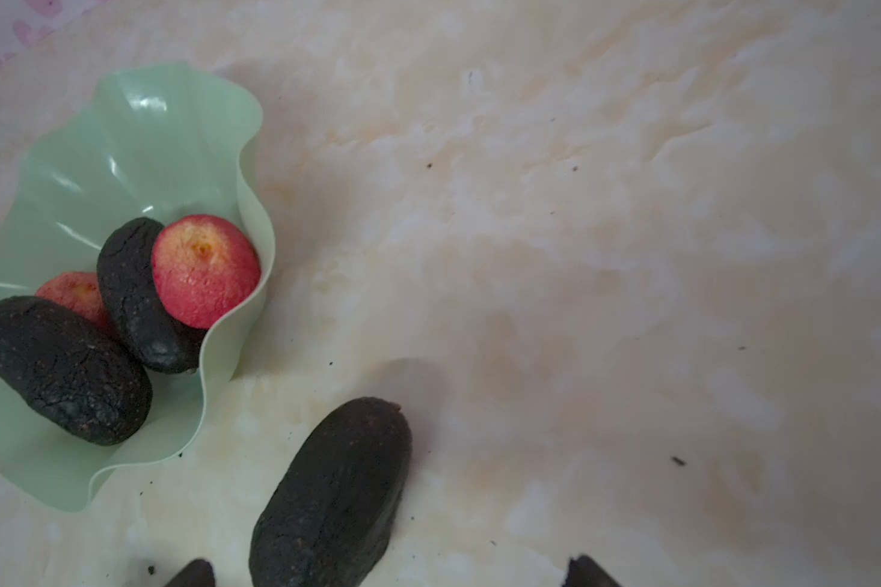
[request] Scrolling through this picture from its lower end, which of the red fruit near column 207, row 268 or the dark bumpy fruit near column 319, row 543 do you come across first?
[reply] the dark bumpy fruit
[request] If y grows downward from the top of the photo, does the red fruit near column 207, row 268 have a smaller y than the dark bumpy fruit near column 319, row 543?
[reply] yes
